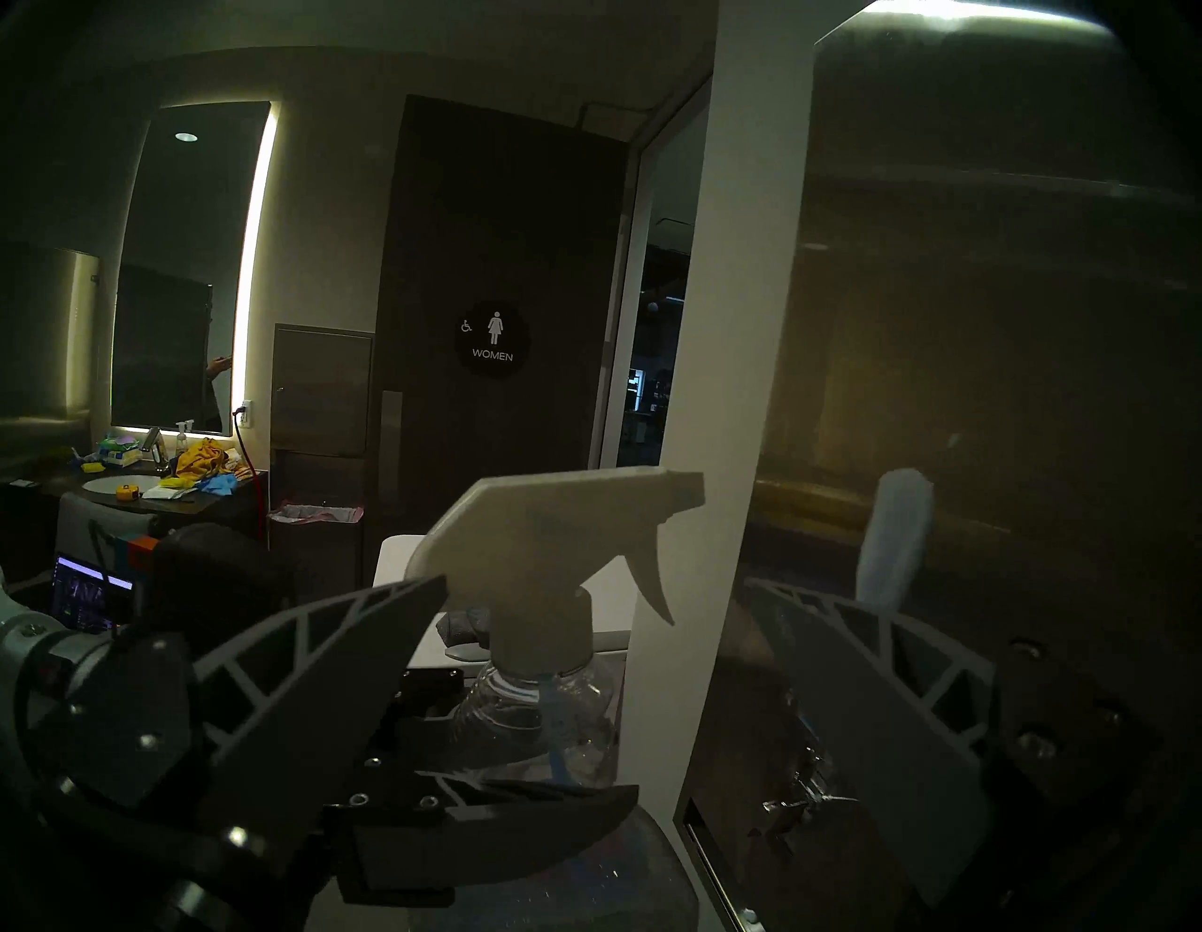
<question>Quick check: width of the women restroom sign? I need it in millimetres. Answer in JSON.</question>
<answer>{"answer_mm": 291}</answer>
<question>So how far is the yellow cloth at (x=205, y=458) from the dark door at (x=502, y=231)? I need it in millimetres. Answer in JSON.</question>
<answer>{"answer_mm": 1415}</answer>
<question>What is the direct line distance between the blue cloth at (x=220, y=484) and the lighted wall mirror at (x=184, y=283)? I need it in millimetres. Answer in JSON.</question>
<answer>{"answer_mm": 1081}</answer>
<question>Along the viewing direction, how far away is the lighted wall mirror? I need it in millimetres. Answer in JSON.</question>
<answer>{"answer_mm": 1764}</answer>
